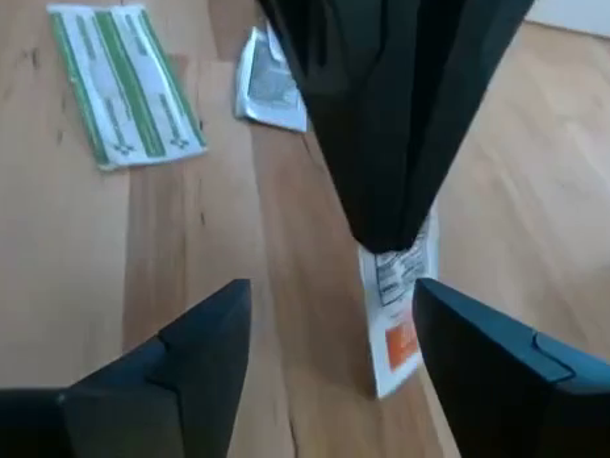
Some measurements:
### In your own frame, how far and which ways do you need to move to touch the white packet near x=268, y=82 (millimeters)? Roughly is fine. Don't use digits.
Left: twenty-four millimetres; up: forty-seven millimetres; forward: one hundred two millimetres.

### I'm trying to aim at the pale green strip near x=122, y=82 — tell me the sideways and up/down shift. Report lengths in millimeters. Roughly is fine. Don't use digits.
Left: eighty-one millimetres; up: forty-eight millimetres.

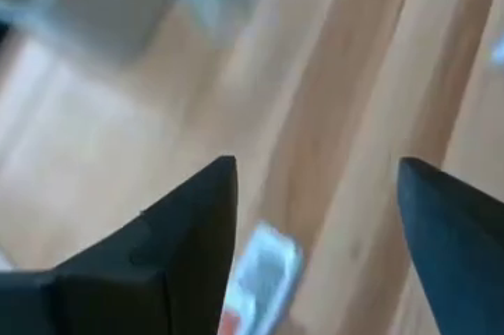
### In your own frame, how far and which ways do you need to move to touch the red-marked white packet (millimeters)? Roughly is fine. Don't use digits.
Left: twenty-three millimetres; down: one hundred millimetres; forward: eighty-three millimetres.

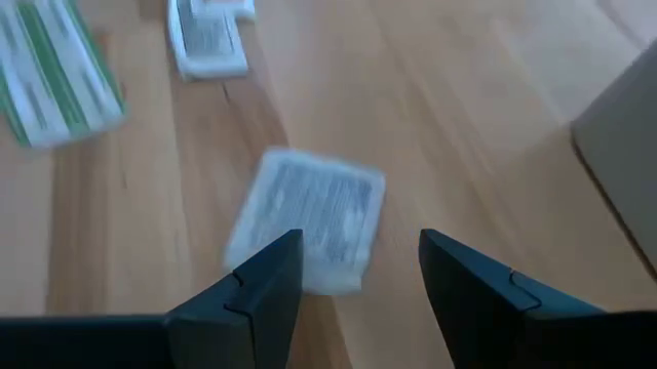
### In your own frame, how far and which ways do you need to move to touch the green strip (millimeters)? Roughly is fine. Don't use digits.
Left: one hundred thirty millimetres; up: fifty millimetres; forward: fifty-one millimetres.

